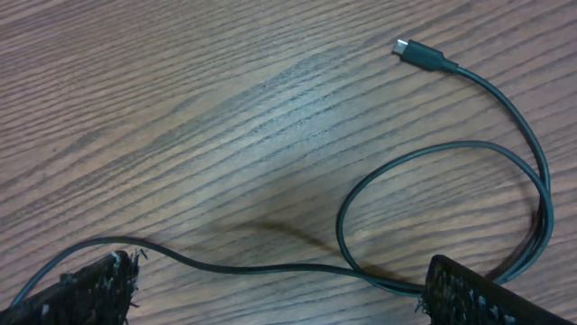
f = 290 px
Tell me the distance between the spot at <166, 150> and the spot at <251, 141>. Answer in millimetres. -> 58 mm.
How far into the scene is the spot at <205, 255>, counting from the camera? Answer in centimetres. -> 19.1 cm.
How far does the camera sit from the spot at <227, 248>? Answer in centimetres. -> 19.0 cm.
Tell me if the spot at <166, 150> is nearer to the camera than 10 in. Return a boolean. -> True
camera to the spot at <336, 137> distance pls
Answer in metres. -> 0.191 m.
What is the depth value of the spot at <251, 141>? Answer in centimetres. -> 19.4 cm.
